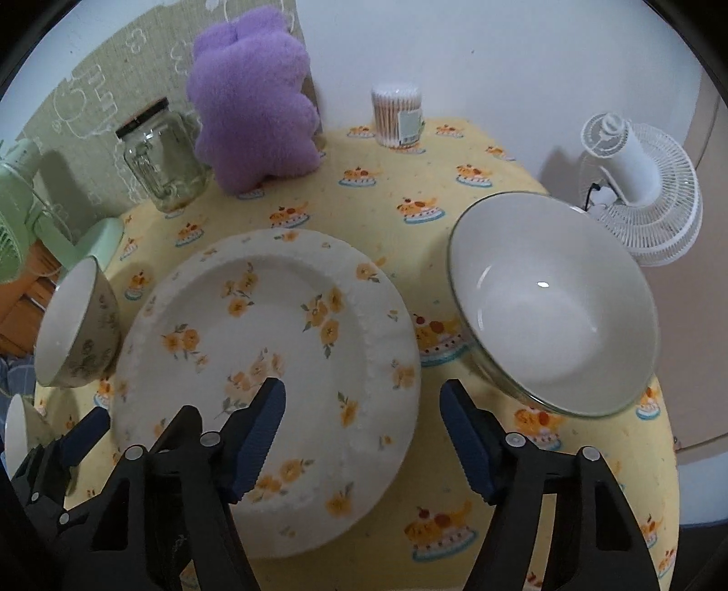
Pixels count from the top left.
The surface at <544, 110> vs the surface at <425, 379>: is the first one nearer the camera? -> nope
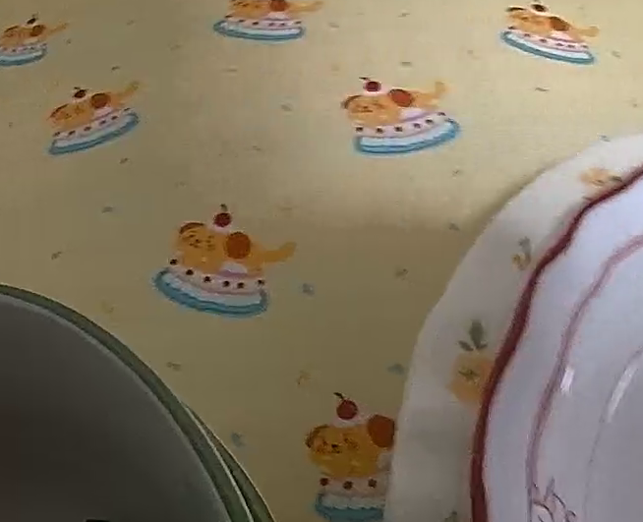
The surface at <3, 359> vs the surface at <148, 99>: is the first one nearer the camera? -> yep
